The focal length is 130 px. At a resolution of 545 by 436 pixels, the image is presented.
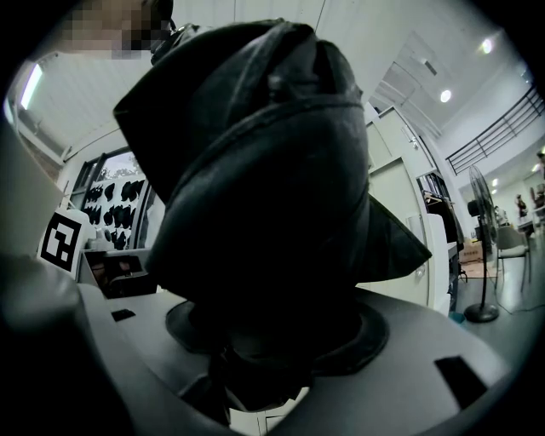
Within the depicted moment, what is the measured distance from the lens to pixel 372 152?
1.765ft

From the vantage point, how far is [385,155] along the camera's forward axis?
1.565 feet

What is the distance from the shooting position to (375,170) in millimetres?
298

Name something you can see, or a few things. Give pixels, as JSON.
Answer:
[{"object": "pedestal fan", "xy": [478, 200]}]

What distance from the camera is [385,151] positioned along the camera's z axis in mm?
475

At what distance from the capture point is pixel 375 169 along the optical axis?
29.4 cm

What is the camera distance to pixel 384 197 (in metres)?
0.281
